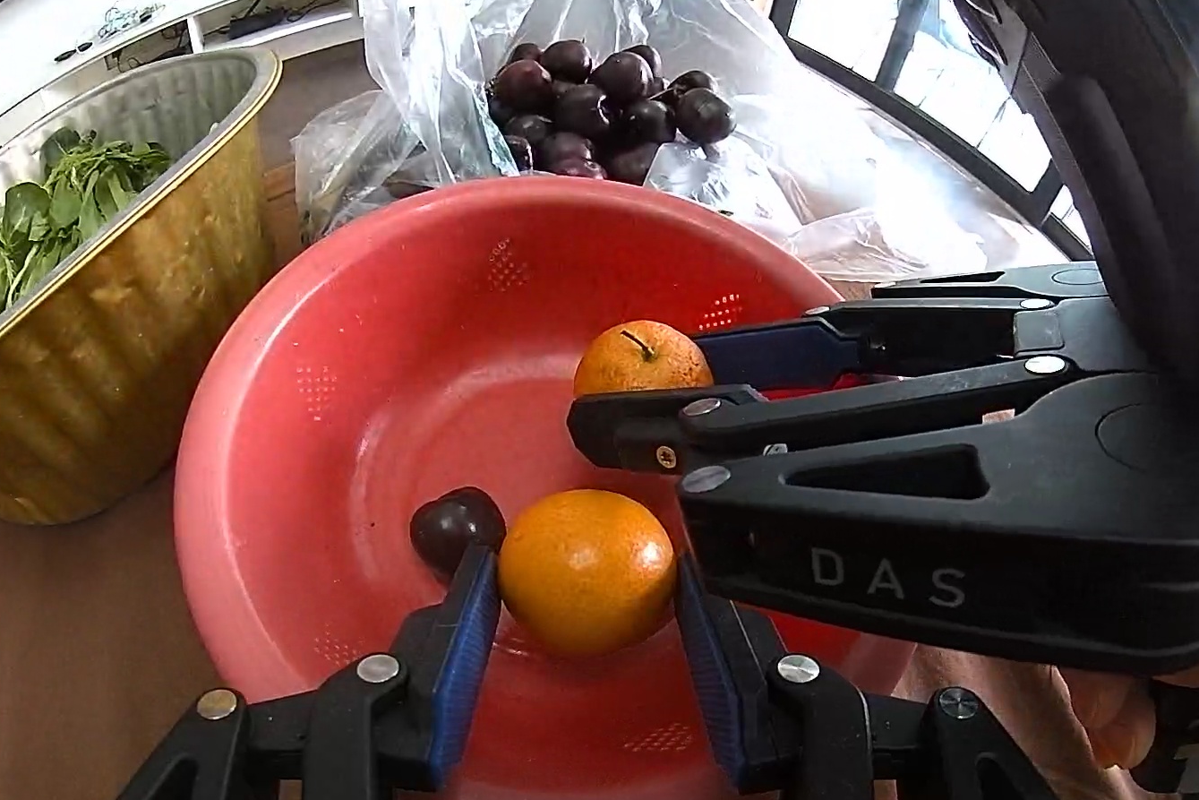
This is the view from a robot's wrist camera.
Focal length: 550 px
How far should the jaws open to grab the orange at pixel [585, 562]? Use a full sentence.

The orange at pixel [585, 562] has a width of 37 mm.

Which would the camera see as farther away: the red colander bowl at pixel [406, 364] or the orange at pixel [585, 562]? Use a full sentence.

Seen from the camera, of the red colander bowl at pixel [406, 364] and the orange at pixel [585, 562] the further one is the red colander bowl.

